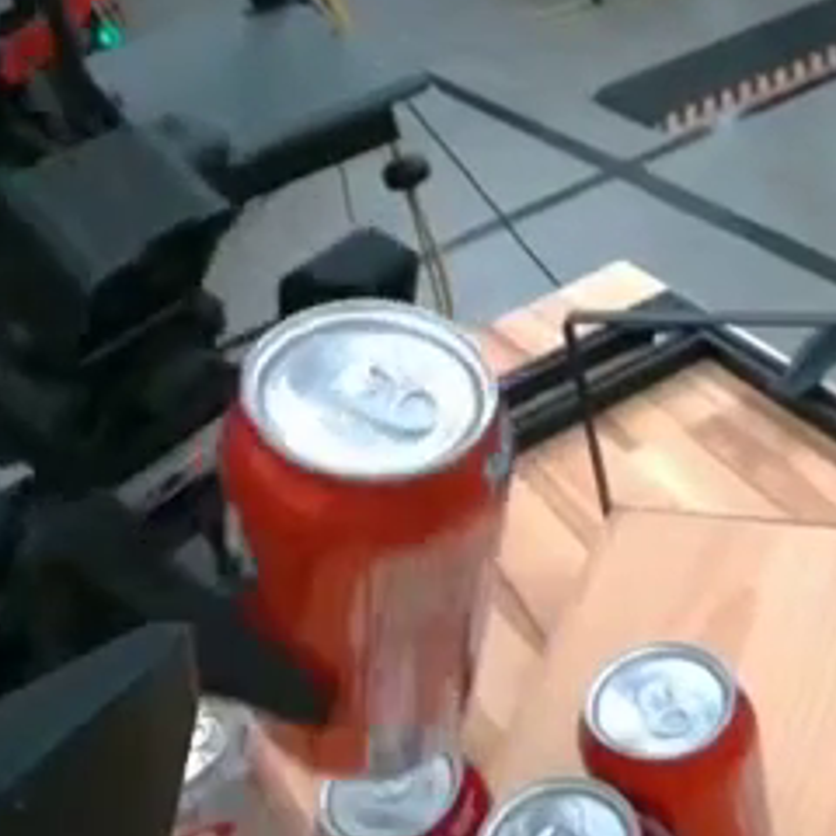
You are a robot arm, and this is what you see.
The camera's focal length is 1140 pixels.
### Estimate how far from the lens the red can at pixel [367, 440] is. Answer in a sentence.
The red can at pixel [367, 440] sits about 23.6 centimetres away.

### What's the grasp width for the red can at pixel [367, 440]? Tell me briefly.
About 5.9 centimetres.

